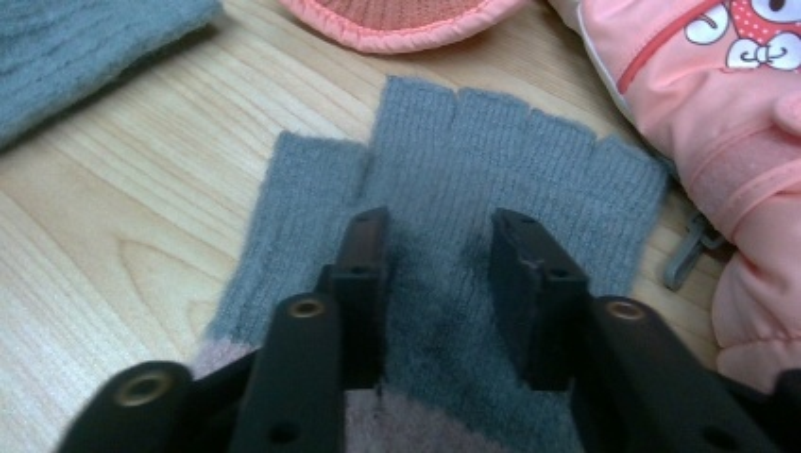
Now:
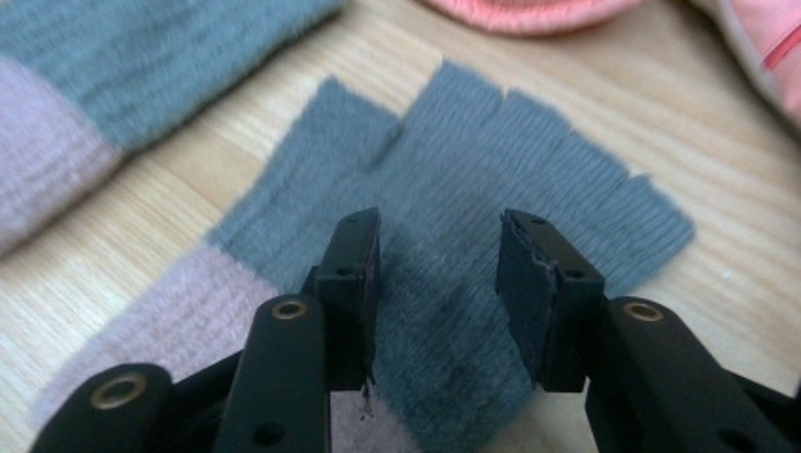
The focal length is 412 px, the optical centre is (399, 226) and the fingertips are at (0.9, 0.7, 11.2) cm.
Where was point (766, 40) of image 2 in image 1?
[615, 64]
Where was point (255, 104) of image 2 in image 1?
[109, 121]
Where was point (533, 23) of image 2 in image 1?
[398, 43]
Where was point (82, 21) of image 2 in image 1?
out of view
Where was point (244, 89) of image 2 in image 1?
[98, 105]
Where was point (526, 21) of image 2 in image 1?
[391, 42]
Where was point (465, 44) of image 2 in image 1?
[336, 63]
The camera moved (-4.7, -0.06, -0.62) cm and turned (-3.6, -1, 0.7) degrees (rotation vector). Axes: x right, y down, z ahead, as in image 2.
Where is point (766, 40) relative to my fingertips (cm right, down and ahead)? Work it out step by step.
Match in image 1: (615, 64)
Lens distortion: small
Without the rotation = (615, 64) rotated by (3.6, 1, -0.7) degrees = (628, 29)
Disparity in x = 628 - 766 = -138 px
Pixels from centre = 628 - 399 = 229 px
Depth = (focal length * move right - pixels from centre * move ahead) / disparity = (412 * (-4.7) - 229 * (-0.62)) / (-138) = (-1936.4 - (-141.98)) / (-138) = -1794.42 / (-138) = 13.0 cm
Right of the camera = (x - centre x) * depth / focal length = (766 - 399) * 13.0 / 412 = 11.6 cm
Down from the camera = (y - centre y) * depth / focal length = (40 - 226) * 13.0 / 412 = -5.9 cm
From the fingertips = (right, down, depth) - fingertips = (11.6, -5.9, 13.0) - (0.9, 0.7, 11.2) = (10.7, -6.6, 1.8) cm
Is that point where the fingertips would close? no
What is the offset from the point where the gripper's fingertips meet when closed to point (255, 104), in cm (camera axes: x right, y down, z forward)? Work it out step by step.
Match in image 1: (109, 121)
Lens distortion: small
Without the rotation = (109, 121) rotated by (3.6, 1, -0.7) degrees = (113, 98)
Disparity in x = 113 - 255 = -142 px
Pixels from centre = 113 - 399 = -286 px
Depth = (focal length * move right - pixels from centre * move ahead) / disparity = (412 * (-4.7) - (-286) * (-0.62)) / (-142) = (-1936.4 - 177.32) / (-142) = -2113.72 / (-142) = 14.9 cm
Right of the camera = (x - centre x) * depth / focal length = (255 - 399) * 14.9 / 412 = -5.2 cm
Down from the camera = (y - centre y) * depth / focal length = (104 - 226) * 14.9 / 412 = -4.4 cm
From the fingertips = (right, down, depth) - fingertips = (-5.2, -4.4, 14.9) - (0.9, 0.7, 11.2) = (-6.1, -5.1, 3.7) cm
Is that point where the fingertips would close? no
